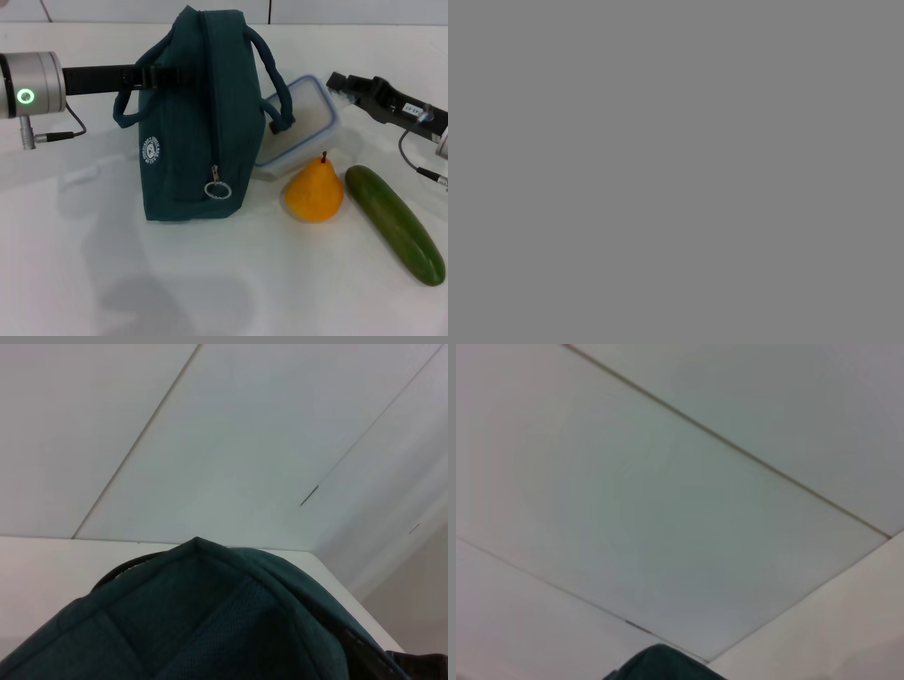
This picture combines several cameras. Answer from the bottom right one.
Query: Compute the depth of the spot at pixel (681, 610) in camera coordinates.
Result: approx. 58.4 centimeters
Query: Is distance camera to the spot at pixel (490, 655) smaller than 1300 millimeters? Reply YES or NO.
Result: YES
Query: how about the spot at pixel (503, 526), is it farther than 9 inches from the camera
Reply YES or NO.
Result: YES
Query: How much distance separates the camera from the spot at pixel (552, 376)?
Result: approx. 38.3 centimeters
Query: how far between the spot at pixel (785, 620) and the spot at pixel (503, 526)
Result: approx. 38.0 centimeters
